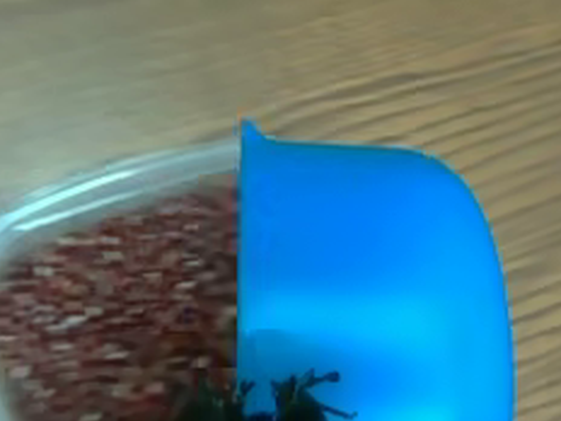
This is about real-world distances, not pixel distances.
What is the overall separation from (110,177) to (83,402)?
3.46 inches

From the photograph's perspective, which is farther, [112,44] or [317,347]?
[112,44]

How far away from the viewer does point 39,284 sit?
318mm

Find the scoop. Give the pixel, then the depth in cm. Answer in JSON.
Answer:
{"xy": [378, 325], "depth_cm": 10.1}

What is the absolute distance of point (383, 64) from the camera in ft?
1.383

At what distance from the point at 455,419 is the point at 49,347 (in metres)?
0.239

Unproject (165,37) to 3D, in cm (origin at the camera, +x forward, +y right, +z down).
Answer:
(39.5, -5.9, -8.9)

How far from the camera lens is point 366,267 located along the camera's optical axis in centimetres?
10.4

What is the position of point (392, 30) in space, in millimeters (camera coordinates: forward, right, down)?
(428, 62, -100)

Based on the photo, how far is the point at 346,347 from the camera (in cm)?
10.1

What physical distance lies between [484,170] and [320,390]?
0.341m

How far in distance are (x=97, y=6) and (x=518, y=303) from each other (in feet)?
0.865

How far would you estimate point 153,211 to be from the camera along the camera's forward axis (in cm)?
33.4

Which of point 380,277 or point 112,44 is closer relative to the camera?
point 380,277

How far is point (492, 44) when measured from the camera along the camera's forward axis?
0.441 m

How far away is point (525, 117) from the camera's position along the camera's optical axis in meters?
0.436

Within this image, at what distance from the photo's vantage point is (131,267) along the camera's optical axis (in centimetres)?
32.6
